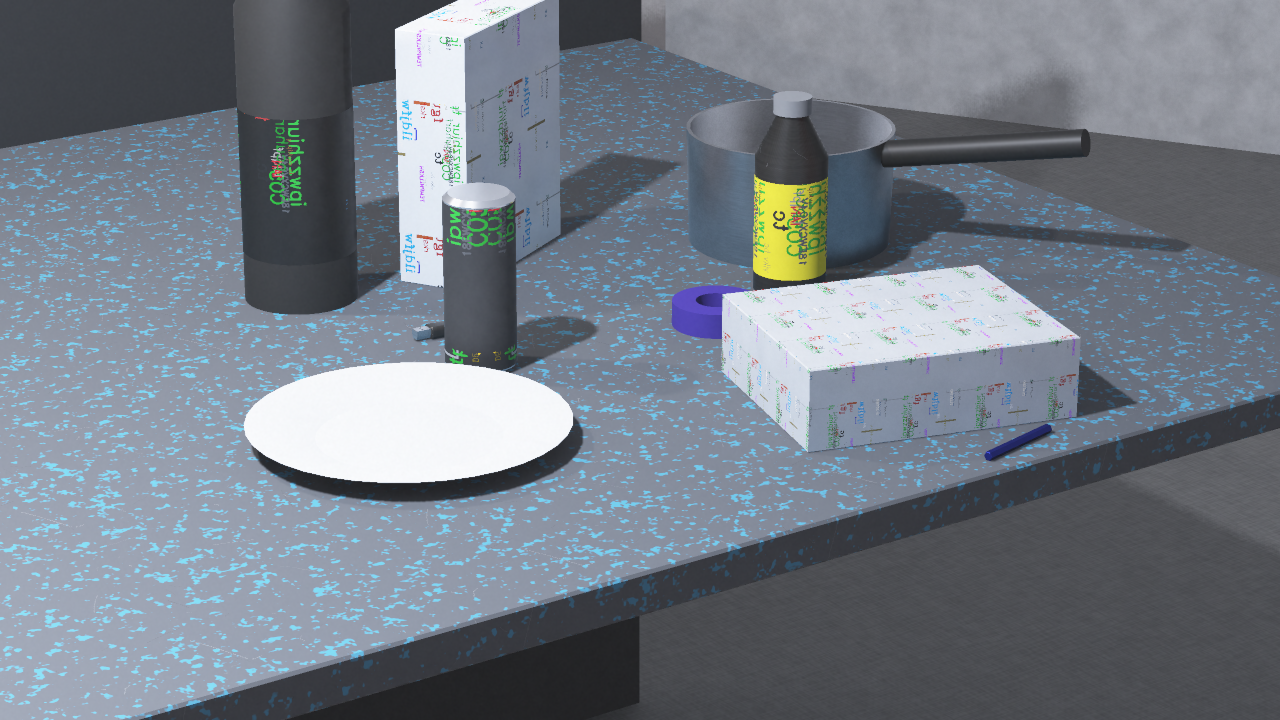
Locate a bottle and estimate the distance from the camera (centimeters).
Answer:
(790, 198), 247.8 centimeters

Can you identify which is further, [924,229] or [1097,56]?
[1097,56]

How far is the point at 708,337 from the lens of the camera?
2421 mm

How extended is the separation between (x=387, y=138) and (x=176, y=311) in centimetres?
48.6

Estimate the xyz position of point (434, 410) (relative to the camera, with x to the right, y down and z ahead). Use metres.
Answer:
(-0.145, 0.036, 2.269)

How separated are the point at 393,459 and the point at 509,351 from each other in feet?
0.625

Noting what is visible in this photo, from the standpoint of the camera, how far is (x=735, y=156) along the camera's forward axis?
8.367 feet

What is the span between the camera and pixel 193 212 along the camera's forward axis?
106.62 inches

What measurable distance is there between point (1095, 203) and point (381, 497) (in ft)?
10.598

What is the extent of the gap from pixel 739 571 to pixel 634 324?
1.388 ft

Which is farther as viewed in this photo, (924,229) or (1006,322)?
(924,229)

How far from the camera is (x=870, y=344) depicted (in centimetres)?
223.4

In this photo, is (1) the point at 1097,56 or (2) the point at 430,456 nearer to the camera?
(2) the point at 430,456

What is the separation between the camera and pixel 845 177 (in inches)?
100.50

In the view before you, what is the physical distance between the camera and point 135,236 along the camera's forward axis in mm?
2647

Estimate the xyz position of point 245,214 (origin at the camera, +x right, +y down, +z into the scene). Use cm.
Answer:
(-30.2, -11.1, 246.5)

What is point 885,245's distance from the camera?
8.601ft

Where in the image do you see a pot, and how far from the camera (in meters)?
(847, 172), 2.552 meters

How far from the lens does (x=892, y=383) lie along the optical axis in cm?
221.1
